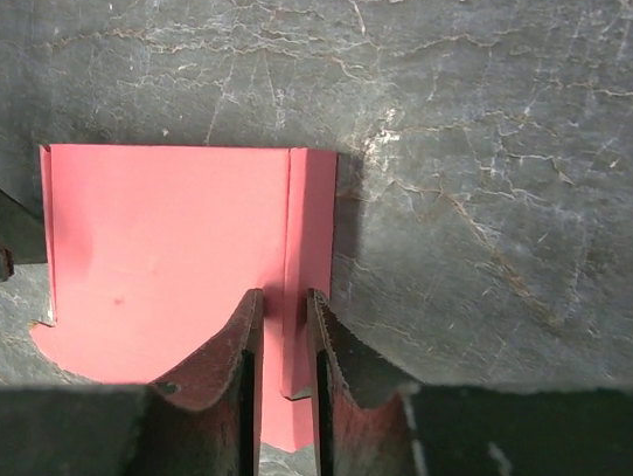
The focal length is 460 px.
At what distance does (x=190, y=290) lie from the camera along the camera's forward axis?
0.16 m

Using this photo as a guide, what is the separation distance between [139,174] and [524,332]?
141 mm

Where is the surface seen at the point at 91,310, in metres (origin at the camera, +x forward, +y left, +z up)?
(0.188, 0.095, -0.031)

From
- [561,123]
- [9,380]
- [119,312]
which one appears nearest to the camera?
[561,123]

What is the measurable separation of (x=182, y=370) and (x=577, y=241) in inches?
4.34

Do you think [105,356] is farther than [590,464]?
Yes

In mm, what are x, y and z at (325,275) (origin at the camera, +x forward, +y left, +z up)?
(159, -3, -13)

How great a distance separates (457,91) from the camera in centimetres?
13.9

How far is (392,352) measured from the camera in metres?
0.16

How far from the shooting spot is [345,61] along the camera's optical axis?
0.501ft

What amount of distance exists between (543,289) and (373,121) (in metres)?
0.07

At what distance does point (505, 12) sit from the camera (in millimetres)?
131

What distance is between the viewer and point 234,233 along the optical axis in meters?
0.15

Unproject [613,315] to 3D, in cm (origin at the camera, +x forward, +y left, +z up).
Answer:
(12.8, -8.1, -2.1)

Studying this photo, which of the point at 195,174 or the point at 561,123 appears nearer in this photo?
the point at 561,123

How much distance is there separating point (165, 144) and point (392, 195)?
0.334ft

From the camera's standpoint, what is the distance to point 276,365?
0.15 meters

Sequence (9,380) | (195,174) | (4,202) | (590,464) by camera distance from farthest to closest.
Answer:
(9,380)
(4,202)
(195,174)
(590,464)

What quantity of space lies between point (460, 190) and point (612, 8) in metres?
0.06

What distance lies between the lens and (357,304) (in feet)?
0.53

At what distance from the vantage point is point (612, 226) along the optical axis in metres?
0.13

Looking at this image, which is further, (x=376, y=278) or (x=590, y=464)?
(x=376, y=278)

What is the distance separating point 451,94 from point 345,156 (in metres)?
0.04
